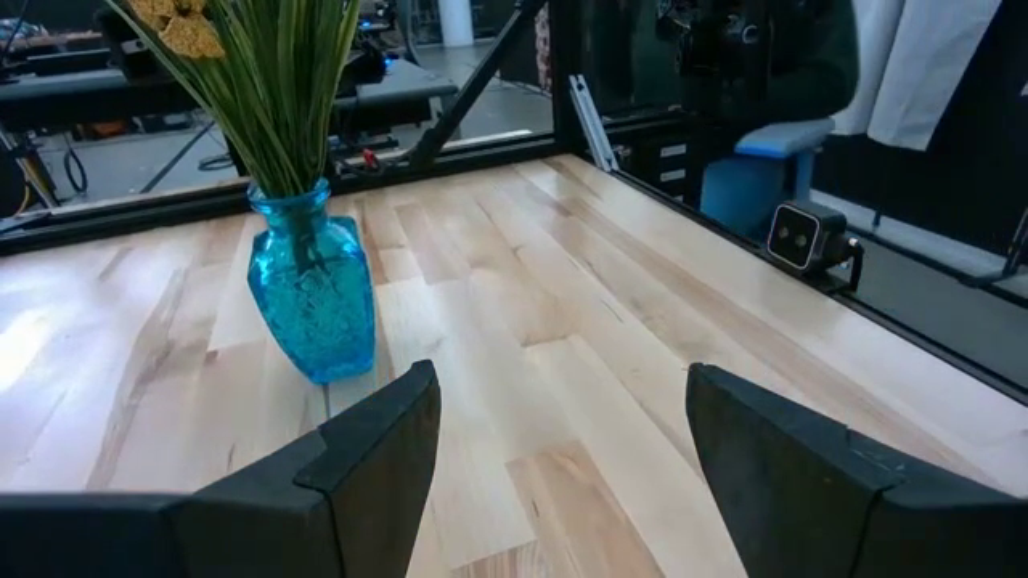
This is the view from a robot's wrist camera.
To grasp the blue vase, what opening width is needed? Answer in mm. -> 69 mm
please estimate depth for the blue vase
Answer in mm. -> 310 mm
